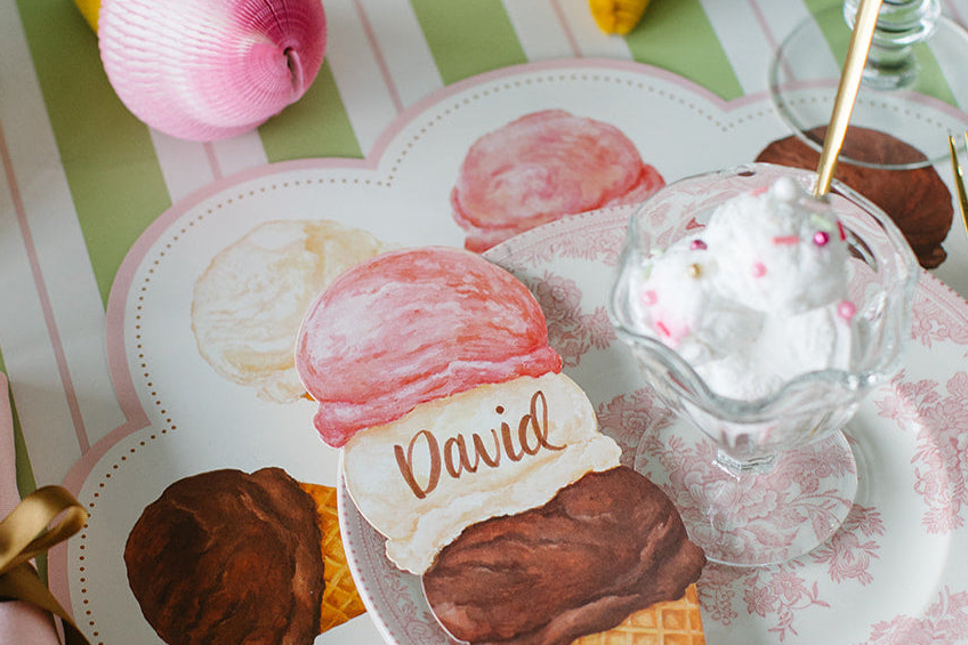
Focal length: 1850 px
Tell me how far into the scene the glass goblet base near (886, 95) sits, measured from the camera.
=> 655 millimeters
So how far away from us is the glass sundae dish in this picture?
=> 519 millimeters
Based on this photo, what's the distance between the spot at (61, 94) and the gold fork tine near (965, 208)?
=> 316 millimeters
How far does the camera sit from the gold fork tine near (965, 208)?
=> 613 millimeters
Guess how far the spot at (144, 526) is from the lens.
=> 569 millimeters
